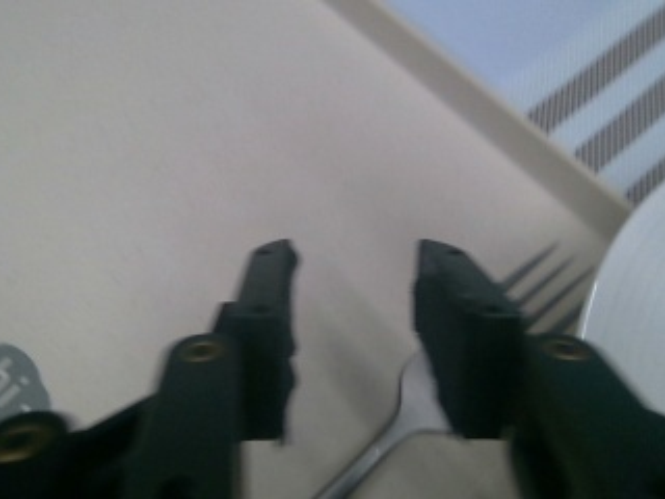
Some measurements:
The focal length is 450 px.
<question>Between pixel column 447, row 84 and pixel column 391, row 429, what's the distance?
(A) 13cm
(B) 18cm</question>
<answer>(A)</answer>
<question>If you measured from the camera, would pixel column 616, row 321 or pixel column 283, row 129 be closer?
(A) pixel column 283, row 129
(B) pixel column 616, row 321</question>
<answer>(B)</answer>
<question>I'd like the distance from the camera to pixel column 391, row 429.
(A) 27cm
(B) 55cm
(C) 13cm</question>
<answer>(C)</answer>
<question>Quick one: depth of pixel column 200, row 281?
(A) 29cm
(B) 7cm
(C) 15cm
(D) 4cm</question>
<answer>(C)</answer>
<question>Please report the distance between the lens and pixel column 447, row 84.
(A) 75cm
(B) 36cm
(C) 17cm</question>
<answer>(C)</answer>
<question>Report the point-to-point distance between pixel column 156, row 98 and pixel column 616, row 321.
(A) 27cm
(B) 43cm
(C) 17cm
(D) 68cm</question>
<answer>(C)</answer>
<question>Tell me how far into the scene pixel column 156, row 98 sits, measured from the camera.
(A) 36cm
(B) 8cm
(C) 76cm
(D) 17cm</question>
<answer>(D)</answer>
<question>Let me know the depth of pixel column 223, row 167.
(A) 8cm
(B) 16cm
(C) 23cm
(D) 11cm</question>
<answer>(B)</answer>
